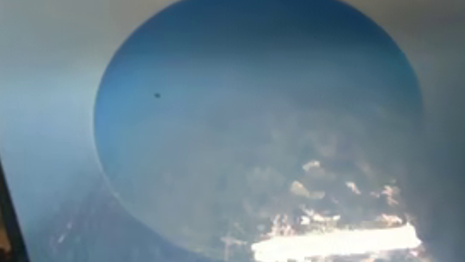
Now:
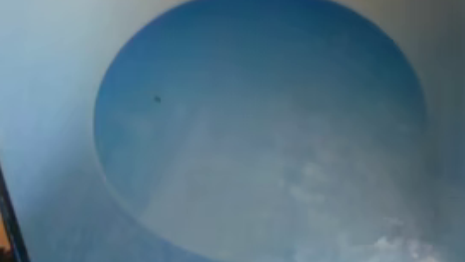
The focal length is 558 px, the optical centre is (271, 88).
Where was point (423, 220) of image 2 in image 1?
moved
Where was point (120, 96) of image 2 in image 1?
moved
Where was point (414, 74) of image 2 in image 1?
moved
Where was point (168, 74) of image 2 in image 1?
moved
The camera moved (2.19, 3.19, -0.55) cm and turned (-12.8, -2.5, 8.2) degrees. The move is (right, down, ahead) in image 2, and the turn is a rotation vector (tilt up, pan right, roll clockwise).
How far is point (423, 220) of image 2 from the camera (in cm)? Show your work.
In image 1: it moved, so can't triangulate
Depth ≈ 8.4 cm
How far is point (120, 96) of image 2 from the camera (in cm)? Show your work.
In image 1: it moved, so can't triangulate
Depth ≈ 7.4 cm
